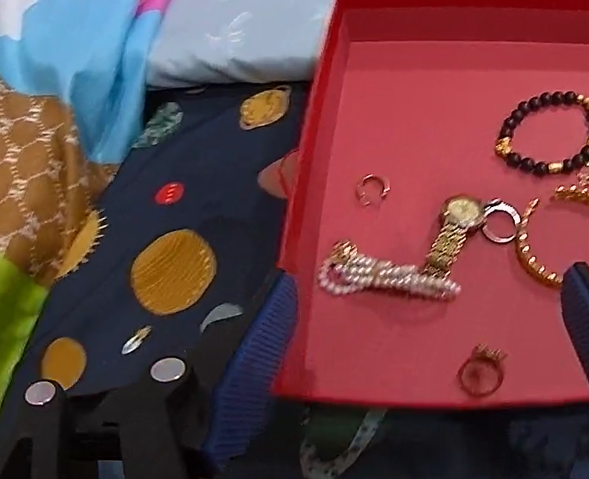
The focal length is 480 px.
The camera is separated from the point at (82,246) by 0.315 m.
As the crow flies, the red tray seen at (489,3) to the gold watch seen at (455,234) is 0.153 m.
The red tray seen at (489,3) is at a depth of 0.256 m.
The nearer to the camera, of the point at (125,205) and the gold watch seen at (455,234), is the gold watch seen at (455,234).
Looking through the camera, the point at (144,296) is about 0.279 m away.
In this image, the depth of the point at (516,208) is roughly 0.232 m.
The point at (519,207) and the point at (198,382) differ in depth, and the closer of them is the point at (198,382).
